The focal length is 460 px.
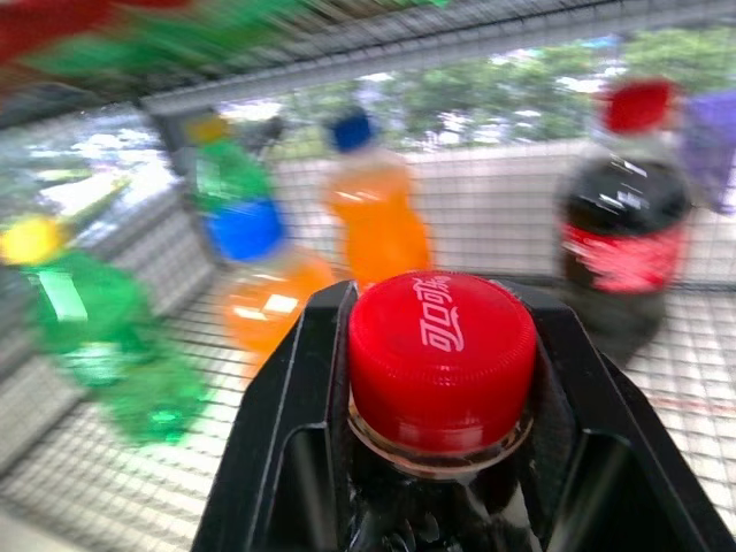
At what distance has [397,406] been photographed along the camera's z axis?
0.216ft

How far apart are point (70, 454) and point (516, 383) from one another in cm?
39.5

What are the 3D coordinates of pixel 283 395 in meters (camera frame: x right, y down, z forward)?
(-0.011, 0.017, 0.062)

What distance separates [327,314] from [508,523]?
0.044 meters

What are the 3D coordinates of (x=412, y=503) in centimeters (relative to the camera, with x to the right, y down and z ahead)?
(0.8, 3.6, 7.0)

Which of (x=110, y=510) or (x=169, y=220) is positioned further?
(x=169, y=220)

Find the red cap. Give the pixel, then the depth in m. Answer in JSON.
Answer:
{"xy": [443, 357], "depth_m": 0.066}

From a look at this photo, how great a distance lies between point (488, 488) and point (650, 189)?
0.211 metres

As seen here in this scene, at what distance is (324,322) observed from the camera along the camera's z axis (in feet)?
0.246

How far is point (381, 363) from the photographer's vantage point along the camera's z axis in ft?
0.214

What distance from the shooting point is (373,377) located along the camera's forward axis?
67 millimetres

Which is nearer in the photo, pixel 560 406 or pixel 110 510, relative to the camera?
pixel 560 406

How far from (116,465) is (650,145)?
1.298 feet

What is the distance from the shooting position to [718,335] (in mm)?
288

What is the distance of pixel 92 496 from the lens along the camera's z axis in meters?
0.311

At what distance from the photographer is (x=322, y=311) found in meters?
0.078

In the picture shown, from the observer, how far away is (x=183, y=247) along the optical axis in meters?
0.524

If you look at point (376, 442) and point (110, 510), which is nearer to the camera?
point (376, 442)
